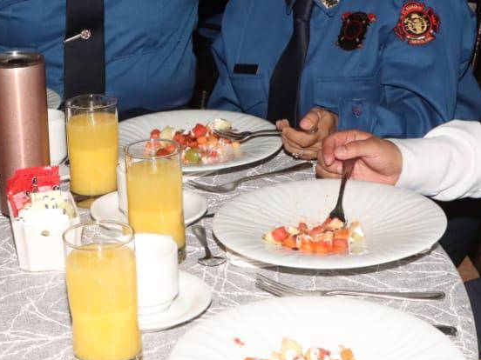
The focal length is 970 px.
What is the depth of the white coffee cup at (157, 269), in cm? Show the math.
Opposite edges: (157, 233), (157, 313)
Real size ≈ 10.9 cm
Apparent size = 313 − 233 = 80 px
Depth = focal length × real size / apparent size = 970 × 10.9 / 80 = 132.2 cm
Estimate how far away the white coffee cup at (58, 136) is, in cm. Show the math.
Opposite edges: (56, 108), (58, 165)
Real size ≈ 11.2 cm
Apparent size = √((58 − 56)² + (165 − 108)²) = 57 px
Depth = focal length × real size / apparent size = 970 × 11.2 / 57 = 190.6 cm
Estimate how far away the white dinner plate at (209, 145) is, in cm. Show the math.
Opposite edges: (119, 141), (281, 141)
Real size ≈ 35.8 cm
Apparent size = 281 − 119 = 162 px
Depth = focal length × real size / apparent size = 970 × 35.8 / 162 = 214.4 cm
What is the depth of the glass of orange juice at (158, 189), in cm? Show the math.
Opposite edges: (174, 143), (180, 251)
Real size ≈ 17.0 cm
Apparent size = √((180 − 174)² + (251 − 143)²) = 108 px
Depth = focal length × real size / apparent size = 970 × 17.0 / 108 = 152.7 cm
